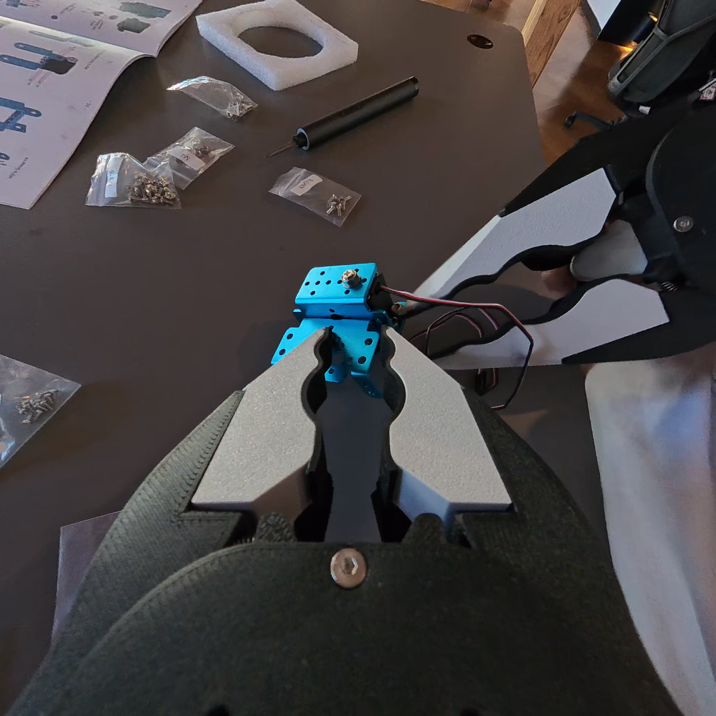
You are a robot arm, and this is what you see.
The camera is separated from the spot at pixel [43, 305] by 18 cm.
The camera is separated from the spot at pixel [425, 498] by 7 cm.
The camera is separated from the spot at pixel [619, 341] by 13 cm.
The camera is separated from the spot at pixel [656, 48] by 165 cm.
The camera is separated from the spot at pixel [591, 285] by 13 cm.
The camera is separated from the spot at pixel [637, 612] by 15 cm.
